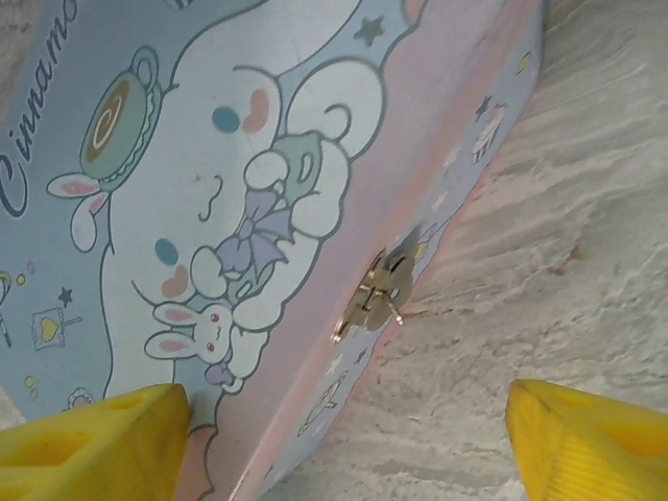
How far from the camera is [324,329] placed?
0.084m

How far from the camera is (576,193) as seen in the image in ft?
0.415

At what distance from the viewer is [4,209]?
5.11 inches

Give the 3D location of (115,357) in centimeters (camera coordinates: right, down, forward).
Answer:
(-5.8, 2.8, 10.6)

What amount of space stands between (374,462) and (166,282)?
105 millimetres

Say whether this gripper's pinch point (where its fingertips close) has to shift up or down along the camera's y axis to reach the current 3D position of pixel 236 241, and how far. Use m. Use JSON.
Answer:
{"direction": "up", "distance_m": 0.037}

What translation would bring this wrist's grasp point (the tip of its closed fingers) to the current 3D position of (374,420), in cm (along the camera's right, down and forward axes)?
(1.2, 2.8, 6.0)

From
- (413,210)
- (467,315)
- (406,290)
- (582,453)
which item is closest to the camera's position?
(582,453)

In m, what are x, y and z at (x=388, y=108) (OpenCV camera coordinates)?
(0.009, -0.027, 0.078)

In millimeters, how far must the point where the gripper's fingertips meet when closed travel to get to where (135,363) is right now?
54

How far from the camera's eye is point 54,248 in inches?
4.65

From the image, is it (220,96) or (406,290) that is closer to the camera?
(220,96)

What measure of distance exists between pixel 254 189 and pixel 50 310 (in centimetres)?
7.8

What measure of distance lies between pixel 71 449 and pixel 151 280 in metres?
0.041

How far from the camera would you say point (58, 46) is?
121mm

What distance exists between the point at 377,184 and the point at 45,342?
0.109m

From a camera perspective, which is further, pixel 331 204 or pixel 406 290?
pixel 406 290

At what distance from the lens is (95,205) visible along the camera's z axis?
4.38 inches

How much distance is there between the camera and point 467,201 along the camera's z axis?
0.140 m

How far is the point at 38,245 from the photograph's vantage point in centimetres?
12.2

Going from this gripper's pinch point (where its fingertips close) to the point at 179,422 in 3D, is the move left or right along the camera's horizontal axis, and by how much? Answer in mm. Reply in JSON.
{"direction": "left", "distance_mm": 36}

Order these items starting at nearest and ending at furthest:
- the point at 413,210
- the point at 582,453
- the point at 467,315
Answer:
the point at 582,453 → the point at 413,210 → the point at 467,315

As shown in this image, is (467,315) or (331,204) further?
(467,315)

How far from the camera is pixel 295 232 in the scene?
0.085 metres

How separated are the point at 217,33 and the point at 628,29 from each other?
12.0cm

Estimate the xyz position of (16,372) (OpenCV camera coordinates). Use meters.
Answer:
(-0.099, 0.037, 0.124)

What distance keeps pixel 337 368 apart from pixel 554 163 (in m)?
0.094
